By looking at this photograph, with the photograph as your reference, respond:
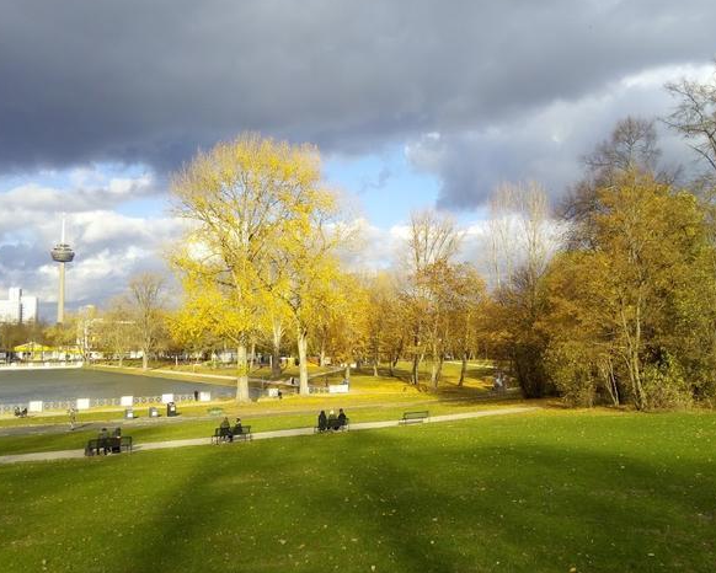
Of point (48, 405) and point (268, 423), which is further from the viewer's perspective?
point (48, 405)

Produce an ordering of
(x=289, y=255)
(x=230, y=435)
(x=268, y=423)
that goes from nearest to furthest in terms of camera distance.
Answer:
(x=230, y=435)
(x=268, y=423)
(x=289, y=255)

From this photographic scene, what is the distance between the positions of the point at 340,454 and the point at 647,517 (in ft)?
34.6

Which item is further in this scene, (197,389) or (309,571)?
(197,389)

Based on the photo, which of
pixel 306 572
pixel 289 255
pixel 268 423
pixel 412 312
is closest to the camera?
pixel 306 572

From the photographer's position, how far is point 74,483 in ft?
57.2

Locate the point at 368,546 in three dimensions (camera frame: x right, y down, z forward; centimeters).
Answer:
(19, 449, 1073)

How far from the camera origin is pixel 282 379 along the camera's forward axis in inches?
2963

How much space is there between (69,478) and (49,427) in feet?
56.0

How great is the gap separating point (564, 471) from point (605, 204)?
811 inches

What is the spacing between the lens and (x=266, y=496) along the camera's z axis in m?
14.7

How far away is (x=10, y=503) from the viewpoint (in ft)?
50.5

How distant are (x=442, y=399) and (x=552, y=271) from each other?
13.7 meters

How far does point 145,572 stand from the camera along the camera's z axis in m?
10.3

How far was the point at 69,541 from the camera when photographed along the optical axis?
12.2 meters

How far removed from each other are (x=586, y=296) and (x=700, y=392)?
778 centimetres

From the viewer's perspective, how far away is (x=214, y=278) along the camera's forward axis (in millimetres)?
43171

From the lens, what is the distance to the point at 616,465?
1566 centimetres

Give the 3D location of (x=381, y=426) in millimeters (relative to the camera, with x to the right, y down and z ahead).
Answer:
(1111, 6358, 28229)

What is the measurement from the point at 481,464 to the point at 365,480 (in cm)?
334

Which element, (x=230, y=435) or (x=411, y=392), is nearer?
(x=230, y=435)

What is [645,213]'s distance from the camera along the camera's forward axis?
29.8 metres

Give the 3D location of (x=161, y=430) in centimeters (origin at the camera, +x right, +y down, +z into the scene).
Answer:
(-925, 683, 2985)
